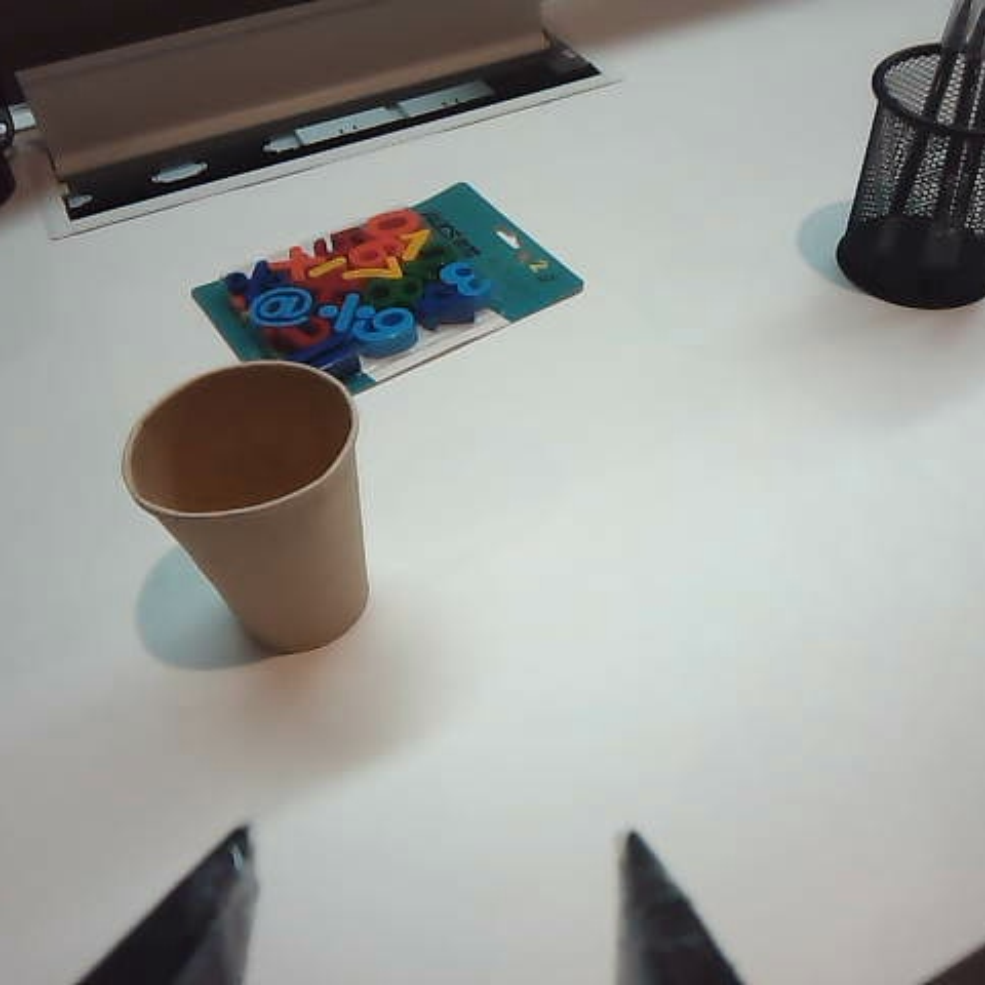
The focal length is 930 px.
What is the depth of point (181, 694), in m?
0.351
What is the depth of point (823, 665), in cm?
34.7
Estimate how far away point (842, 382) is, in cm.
44.8
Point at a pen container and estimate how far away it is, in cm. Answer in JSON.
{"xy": [961, 132], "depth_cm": 40.8}
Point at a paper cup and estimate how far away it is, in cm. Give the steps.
Position in the image: (241, 460)
Edge pixels: (189, 384), (366, 591)
Size in the image = sqrt((366 - 189)**2 + (591 - 384)**2) = 272 px
Physical size ~ 10.1 cm
Depth = focal length * physical size / size in the image = 930 * 10.1 / 272 = 34.5 cm
